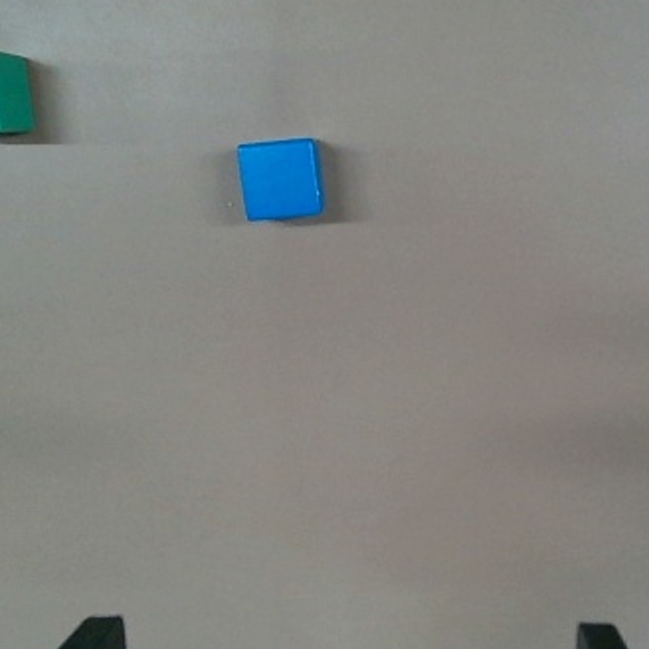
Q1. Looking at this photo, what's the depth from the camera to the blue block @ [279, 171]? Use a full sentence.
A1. Seen from the camera, the blue block @ [279, 171] lies at a depth of 0.497 m.

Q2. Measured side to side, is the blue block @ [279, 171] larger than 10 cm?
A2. nope

